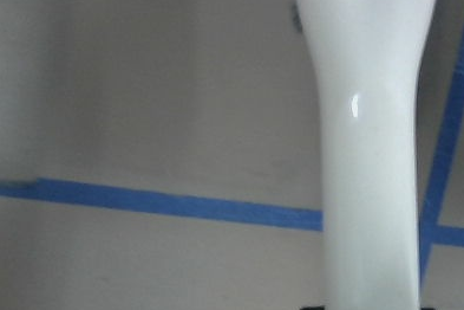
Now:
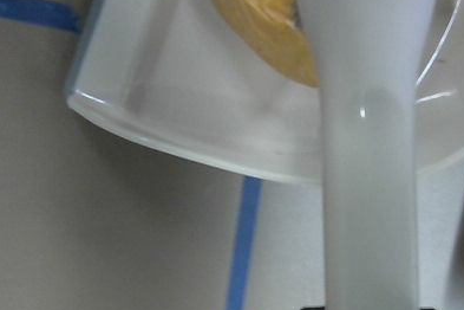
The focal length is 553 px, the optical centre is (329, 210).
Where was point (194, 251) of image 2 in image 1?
out of view
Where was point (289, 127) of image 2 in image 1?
out of view
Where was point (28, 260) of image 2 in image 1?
out of view
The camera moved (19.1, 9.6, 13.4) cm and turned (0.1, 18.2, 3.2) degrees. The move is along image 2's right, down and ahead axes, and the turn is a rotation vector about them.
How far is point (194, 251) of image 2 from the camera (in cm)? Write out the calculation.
Match in image 1: out of view, so can't triangulate
Estimated depth: about 26.5 cm
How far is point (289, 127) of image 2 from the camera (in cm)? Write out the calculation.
Match in image 1: out of view, so can't triangulate
Estimated depth: about 27.2 cm
